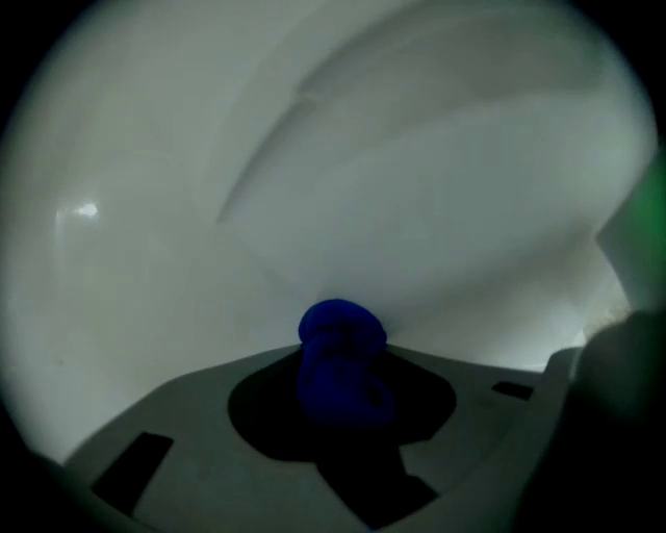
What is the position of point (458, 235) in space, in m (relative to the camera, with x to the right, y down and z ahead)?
(0.069, -0.017, 0.074)

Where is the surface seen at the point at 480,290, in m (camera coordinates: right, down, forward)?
(0.091, 0.016, 0.077)

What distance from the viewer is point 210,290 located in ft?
0.332

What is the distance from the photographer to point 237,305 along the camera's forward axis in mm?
102

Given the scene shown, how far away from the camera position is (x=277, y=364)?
0.220ft

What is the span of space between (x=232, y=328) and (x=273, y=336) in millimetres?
34

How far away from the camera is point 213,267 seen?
10.0 cm

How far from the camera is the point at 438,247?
0.078m

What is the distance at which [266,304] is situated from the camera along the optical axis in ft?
0.331

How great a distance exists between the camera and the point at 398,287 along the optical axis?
3.42 inches

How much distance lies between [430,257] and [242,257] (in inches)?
4.67

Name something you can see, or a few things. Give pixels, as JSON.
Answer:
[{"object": "white inner wall", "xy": [364, 187]}, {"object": "bunched blue cloth", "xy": [338, 358]}]

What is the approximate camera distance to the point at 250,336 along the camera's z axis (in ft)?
0.336
